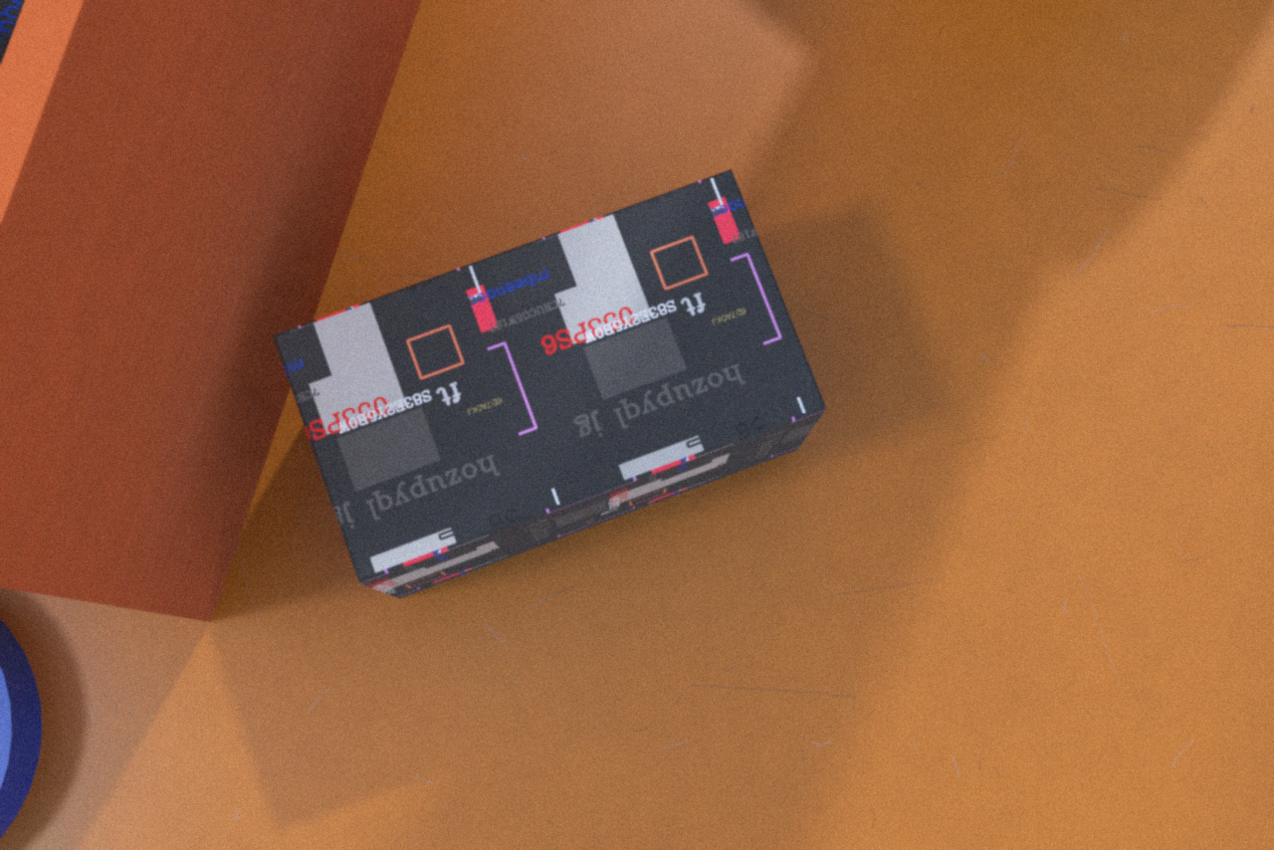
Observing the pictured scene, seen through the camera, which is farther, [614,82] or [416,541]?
[614,82]

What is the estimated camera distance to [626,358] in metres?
0.42

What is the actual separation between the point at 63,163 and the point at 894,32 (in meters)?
0.29

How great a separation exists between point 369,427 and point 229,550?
8.8cm

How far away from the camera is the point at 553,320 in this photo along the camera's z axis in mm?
423

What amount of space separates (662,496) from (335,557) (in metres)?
0.10

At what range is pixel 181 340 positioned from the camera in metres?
0.39

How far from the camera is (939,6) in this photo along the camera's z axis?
0.52m

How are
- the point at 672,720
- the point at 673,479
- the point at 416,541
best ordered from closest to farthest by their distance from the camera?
the point at 416,541 → the point at 673,479 → the point at 672,720

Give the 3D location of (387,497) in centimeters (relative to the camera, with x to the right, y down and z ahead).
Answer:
(-6.0, 1.7, 41.6)

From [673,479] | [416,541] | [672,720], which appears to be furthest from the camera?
[672,720]

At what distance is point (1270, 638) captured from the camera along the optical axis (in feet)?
1.60

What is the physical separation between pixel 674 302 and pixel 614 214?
0.088ft

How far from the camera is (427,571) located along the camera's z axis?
1.463 feet

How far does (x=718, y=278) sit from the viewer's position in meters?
0.42

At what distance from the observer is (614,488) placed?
419mm

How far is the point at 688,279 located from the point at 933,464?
111 millimetres

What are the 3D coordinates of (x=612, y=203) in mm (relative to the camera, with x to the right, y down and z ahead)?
(-7, -65, 505)

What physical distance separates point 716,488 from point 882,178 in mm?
104

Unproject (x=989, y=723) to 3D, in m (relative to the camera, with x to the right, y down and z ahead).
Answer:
(0.099, 0.084, 0.483)

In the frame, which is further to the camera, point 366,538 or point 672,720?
point 672,720

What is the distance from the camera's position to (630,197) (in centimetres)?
50.6
